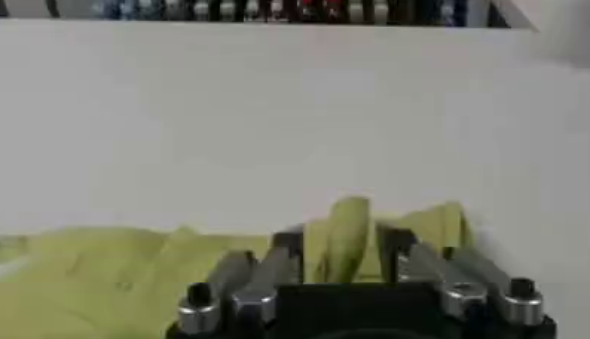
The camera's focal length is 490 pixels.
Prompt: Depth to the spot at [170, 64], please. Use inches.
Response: 21.4 inches

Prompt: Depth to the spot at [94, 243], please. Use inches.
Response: 12.6 inches

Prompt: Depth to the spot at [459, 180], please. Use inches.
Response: 14.2 inches

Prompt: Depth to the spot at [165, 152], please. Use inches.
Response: 16.0 inches

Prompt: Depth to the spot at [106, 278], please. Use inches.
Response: 11.7 inches

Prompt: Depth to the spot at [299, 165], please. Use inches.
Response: 15.1 inches

